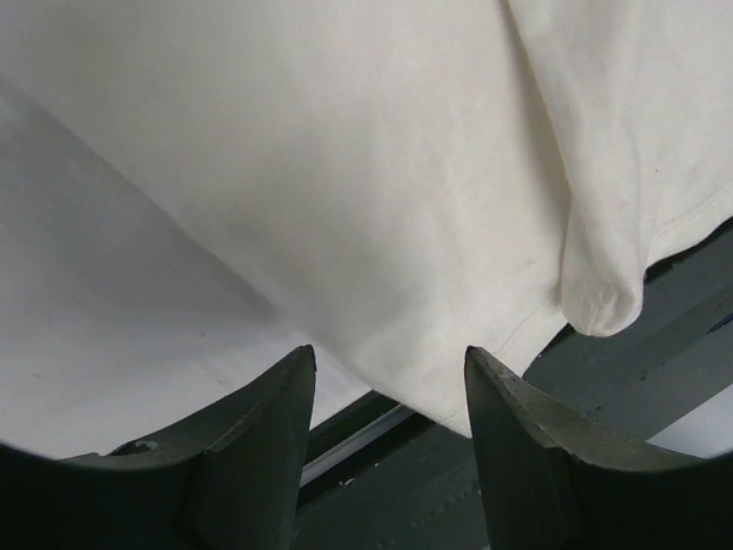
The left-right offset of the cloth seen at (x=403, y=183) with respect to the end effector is 0.004 meters right.
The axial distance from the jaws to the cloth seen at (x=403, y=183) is 0.032 meters.
